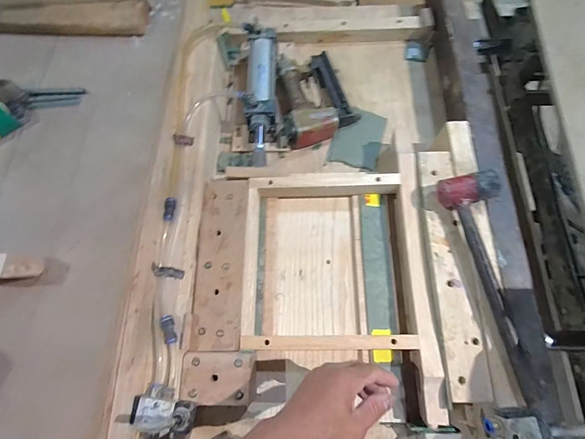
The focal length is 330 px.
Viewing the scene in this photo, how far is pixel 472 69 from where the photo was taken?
2.069 ft

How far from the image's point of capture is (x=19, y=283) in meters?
0.450

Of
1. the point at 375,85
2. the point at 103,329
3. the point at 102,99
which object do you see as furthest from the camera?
the point at 375,85

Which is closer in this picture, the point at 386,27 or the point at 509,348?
the point at 509,348

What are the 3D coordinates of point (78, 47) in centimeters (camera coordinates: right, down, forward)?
(-38.1, -30.6, 58.4)

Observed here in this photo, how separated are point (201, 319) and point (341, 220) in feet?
0.981

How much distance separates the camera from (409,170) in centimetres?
57.8

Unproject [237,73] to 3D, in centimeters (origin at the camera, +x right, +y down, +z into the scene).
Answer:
(-12.6, -33.8, 76.0)

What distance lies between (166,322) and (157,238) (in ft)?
0.437

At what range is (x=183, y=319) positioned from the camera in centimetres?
49.8

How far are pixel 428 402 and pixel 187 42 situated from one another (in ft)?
2.450

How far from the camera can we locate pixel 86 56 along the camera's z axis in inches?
23.03

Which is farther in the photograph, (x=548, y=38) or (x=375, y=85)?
(x=375, y=85)

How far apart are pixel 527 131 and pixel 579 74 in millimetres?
120

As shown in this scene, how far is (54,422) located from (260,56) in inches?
27.27

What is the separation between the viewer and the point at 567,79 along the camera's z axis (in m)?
0.560

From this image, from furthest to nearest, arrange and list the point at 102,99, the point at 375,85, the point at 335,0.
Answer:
the point at 335,0
the point at 375,85
the point at 102,99

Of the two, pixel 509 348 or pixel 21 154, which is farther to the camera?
pixel 21 154

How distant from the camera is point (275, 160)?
68.2 centimetres

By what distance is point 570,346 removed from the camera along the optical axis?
0.535m

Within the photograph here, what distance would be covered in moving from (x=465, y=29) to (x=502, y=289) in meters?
0.522

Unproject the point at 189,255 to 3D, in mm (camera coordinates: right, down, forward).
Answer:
(-169, 59, 536)

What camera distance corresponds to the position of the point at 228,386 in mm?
469
